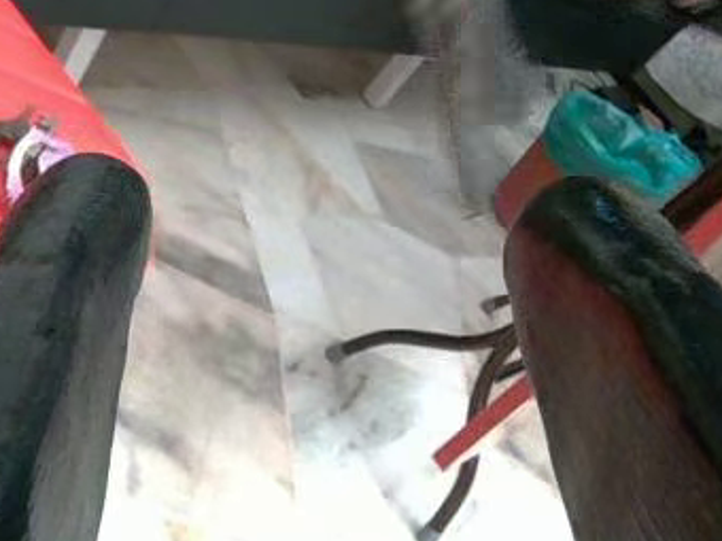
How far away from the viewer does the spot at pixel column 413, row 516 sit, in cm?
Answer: 114.9 centimetres.
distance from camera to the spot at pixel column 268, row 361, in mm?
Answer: 1161 millimetres.
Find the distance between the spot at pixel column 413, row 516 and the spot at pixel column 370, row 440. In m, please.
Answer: 0.110 metres.
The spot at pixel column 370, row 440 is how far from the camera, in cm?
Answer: 118.4 centimetres.
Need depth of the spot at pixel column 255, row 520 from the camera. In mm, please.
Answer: 1003 millimetres.
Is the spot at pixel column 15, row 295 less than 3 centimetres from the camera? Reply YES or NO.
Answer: NO.
